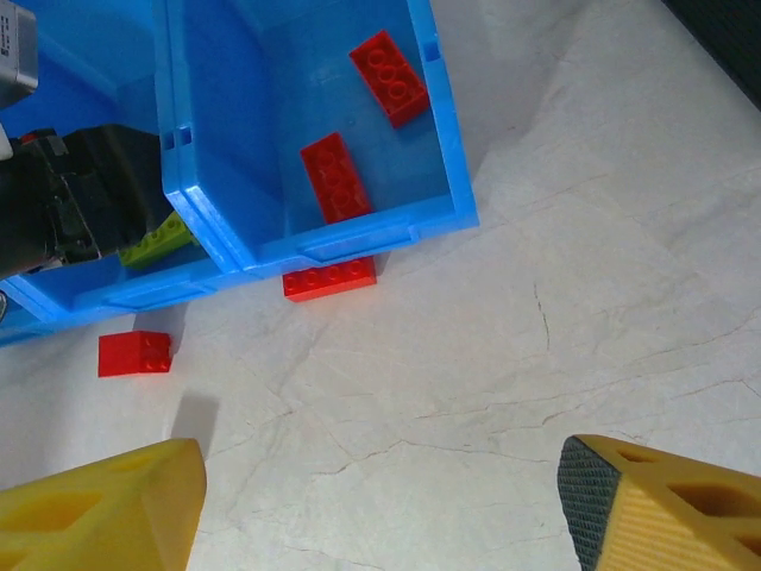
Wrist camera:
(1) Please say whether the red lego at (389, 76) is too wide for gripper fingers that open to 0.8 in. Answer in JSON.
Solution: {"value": true}
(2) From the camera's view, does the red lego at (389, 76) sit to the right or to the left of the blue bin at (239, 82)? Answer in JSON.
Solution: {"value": "right"}
